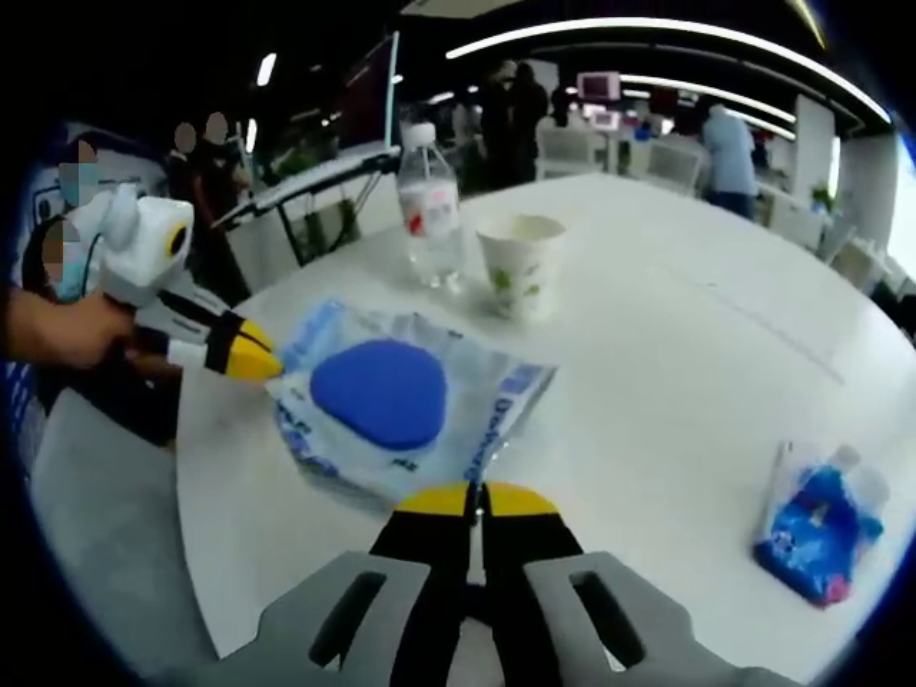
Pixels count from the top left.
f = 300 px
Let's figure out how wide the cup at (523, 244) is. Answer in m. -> 0.059 m.
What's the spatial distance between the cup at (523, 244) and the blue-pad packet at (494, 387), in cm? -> 10.9 cm.
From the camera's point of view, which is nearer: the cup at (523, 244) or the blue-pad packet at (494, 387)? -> The blue-pad packet.
